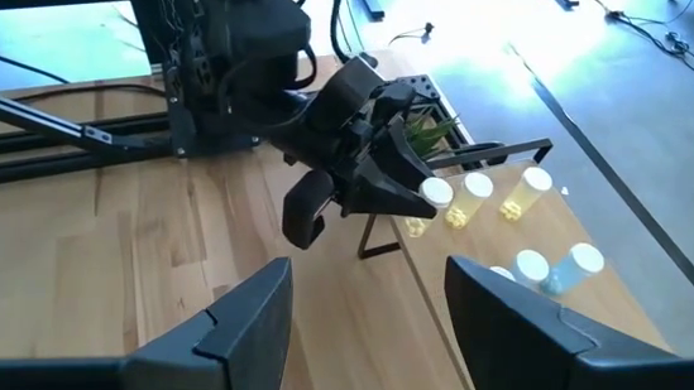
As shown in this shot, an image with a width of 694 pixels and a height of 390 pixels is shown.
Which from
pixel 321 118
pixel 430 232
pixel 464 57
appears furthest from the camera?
pixel 464 57

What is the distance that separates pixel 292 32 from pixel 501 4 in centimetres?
272.0

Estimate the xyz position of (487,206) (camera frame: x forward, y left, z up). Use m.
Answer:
(0.436, -0.148, -0.012)

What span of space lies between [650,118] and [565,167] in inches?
26.97

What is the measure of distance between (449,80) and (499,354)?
2.190m

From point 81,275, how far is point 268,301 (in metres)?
0.509

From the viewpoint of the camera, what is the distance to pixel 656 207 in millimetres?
1808

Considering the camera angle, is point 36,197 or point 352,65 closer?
point 352,65

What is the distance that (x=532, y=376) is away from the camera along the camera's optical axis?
0.069 metres

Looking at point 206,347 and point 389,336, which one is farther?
point 389,336

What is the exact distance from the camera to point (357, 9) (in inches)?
93.70

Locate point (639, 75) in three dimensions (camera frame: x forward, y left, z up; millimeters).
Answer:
(2347, -1647, 678)

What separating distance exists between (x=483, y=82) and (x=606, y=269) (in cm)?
191.7

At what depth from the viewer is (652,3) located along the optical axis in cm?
280.0

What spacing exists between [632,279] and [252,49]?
177.8 centimetres

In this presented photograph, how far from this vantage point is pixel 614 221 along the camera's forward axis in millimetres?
1736

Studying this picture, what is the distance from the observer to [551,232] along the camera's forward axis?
425 mm

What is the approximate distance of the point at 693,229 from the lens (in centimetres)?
176.1

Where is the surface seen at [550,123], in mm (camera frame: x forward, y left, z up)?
(2038, -999, 354)

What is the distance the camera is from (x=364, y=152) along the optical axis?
35.9 cm

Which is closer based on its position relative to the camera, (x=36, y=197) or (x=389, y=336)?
(x=389, y=336)

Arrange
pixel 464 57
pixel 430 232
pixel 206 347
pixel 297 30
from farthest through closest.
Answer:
pixel 464 57, pixel 430 232, pixel 297 30, pixel 206 347

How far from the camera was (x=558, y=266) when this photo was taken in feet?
1.193
